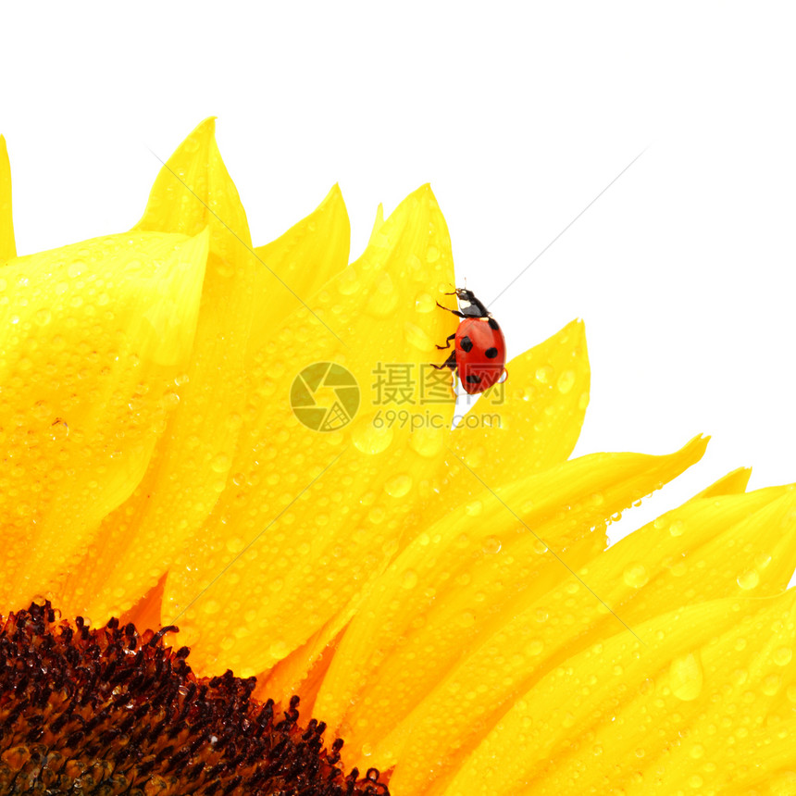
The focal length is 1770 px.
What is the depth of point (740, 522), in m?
0.122
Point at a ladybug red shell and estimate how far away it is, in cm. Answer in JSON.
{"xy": [475, 345], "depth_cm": 12.9}
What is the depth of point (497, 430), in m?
0.129
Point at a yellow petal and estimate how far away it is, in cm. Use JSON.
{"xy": [198, 393], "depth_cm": 12.5}
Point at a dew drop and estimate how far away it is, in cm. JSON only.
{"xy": [686, 677], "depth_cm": 11.9}
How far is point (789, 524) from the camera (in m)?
0.122
